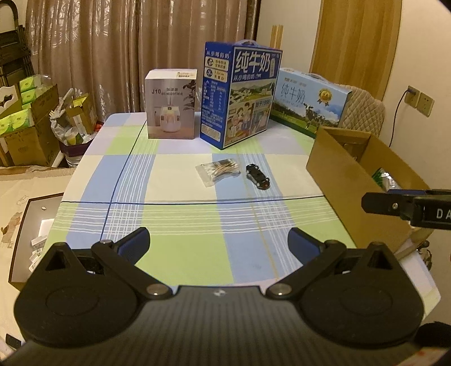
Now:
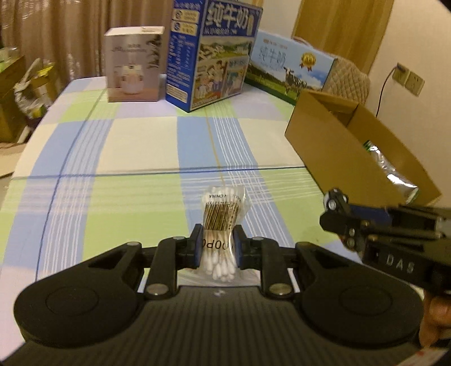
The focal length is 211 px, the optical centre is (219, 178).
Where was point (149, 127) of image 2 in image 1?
[188, 163]
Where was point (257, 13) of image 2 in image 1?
[277, 55]
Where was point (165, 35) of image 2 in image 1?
[199, 80]
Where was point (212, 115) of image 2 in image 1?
[242, 151]
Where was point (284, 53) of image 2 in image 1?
[303, 90]
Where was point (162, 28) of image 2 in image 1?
[195, 72]
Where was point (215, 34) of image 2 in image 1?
[243, 79]
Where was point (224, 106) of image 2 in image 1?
[252, 143]
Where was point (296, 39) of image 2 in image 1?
[313, 75]
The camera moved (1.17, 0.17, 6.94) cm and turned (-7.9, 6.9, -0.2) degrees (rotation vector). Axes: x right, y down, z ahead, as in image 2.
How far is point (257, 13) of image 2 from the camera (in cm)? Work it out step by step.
In image 1: (277, 55)
Lens distortion: too large to triangulate
Estimated depth ≈ 41.3 cm
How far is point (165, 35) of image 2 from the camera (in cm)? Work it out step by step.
In image 1: (199, 80)
Lens distortion: too large to triangulate
Estimated depth ≈ 37.9 cm
